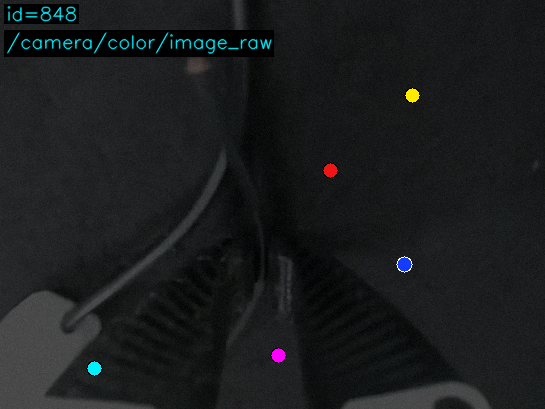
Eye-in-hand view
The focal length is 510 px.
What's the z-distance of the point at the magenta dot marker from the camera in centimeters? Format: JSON {"answer_cm": 14.2}
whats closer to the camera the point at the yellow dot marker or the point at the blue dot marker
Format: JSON {"answer": "point at the yellow dot marker"}
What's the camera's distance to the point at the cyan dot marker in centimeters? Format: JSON {"answer_cm": 9.0}
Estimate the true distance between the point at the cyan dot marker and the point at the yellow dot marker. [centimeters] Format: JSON {"answer_cm": 7.6}
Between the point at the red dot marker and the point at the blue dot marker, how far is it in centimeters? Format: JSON {"answer_cm": 3.1}
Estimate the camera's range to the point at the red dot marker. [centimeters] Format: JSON {"answer_cm": 10.9}
